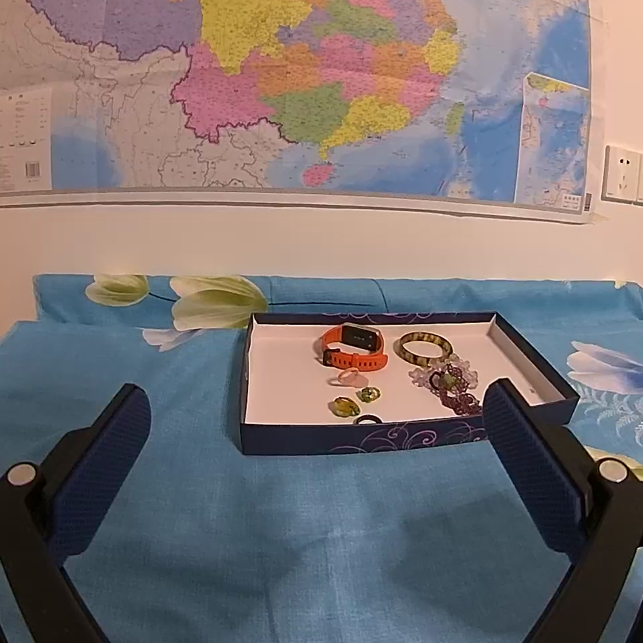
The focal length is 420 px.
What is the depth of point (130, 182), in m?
0.479
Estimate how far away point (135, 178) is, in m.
0.479
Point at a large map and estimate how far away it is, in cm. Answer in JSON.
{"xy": [305, 17], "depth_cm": 43.3}
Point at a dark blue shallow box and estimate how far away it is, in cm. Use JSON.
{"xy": [286, 388], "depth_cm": 37.0}
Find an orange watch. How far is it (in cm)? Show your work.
Location: (358, 337)
Endpoints: (322, 344), (383, 350)
Size in the image = √((383 − 322)² + (350 − 344)²) = 61 px
True size ≈ 6.7 cm
Depth = focal length × true size / size in the image = 420 × 6.7 / 61 = 46.1 cm
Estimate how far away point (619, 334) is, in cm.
48.6
